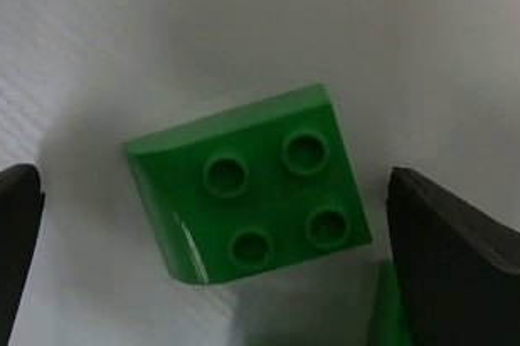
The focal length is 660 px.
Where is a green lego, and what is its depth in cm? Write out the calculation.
Position in the image: (246, 187)
Edge pixels: (224, 113), (271, 269)
Apparent span = √((271 − 224)² + (269 − 113)²) = 163 px
Actual span ≈ 3.4 cm
Distance = focal length × actual span ÷ apparent span = 660 × 3.4 ÷ 163 = 13.8 cm
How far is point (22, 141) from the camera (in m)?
0.152
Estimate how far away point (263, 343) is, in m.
0.160
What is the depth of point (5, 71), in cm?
14.8
